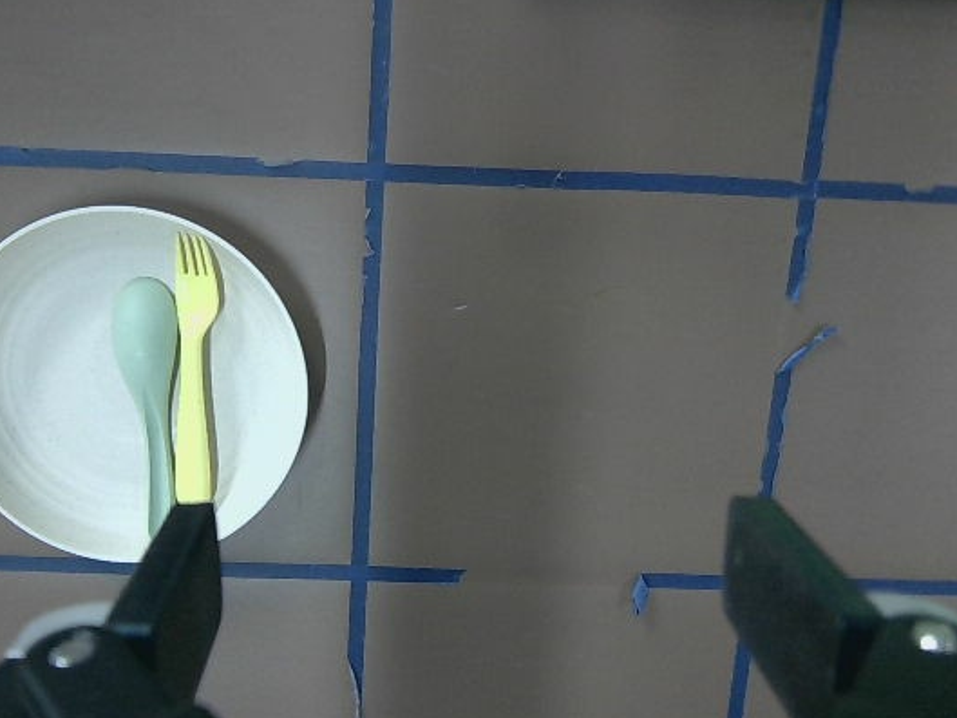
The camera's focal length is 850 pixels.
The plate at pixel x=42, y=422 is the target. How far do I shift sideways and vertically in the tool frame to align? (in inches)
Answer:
8.9 inches left, 3.4 inches down
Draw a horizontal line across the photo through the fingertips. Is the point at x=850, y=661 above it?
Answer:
no
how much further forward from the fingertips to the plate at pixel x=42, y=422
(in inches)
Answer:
12.0 inches
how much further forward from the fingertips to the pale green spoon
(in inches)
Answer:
11.7 inches
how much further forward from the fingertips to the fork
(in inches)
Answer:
11.9 inches
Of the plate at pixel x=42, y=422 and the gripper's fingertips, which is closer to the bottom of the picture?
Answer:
the gripper's fingertips
